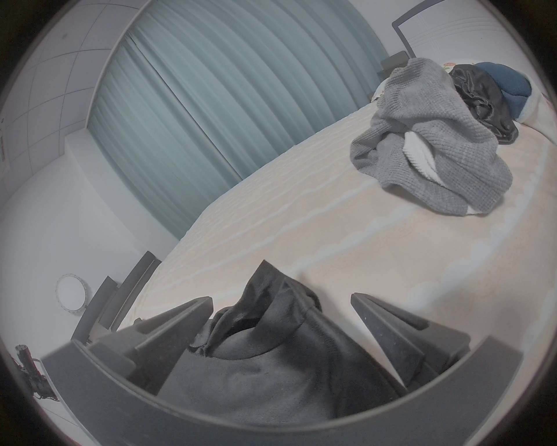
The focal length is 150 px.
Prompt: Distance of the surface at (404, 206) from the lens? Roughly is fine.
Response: About 12 cm

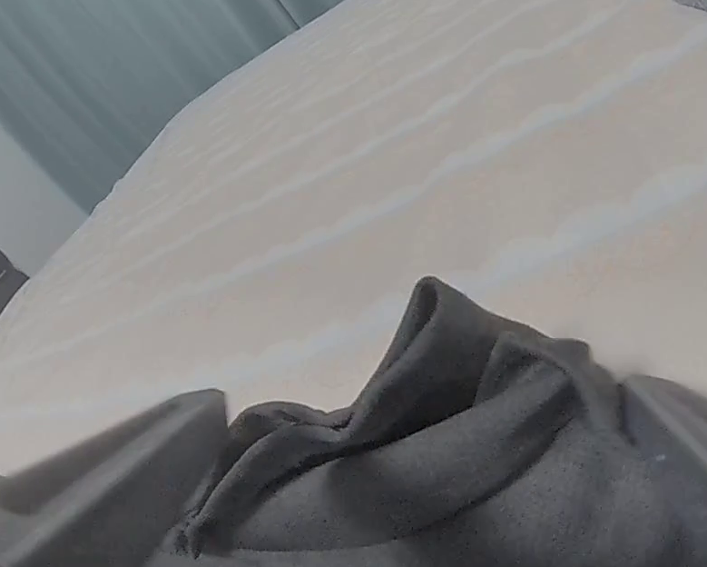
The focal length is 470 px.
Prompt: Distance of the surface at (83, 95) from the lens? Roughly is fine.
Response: About 169 cm

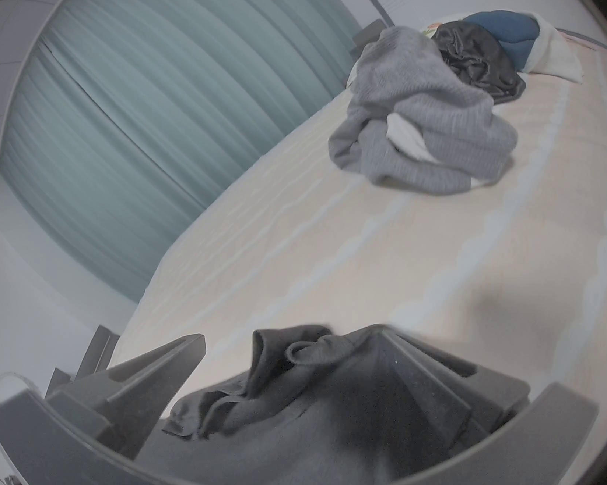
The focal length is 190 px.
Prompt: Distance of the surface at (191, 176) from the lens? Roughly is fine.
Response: About 115 cm

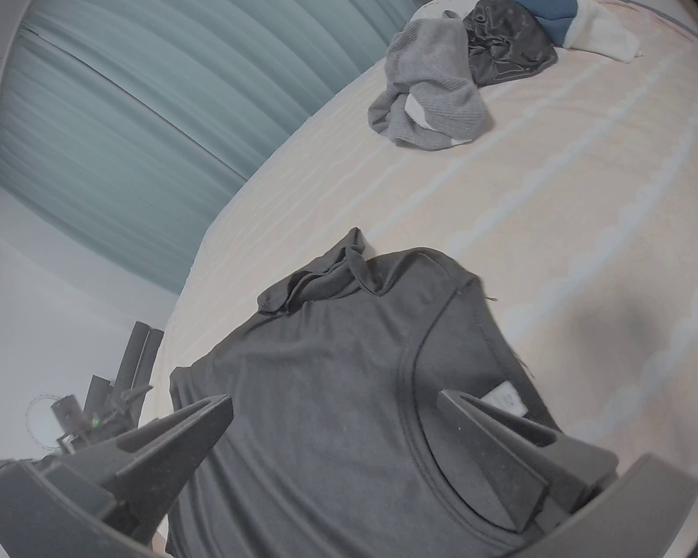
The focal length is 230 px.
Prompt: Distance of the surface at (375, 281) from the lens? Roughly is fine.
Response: About 20 cm

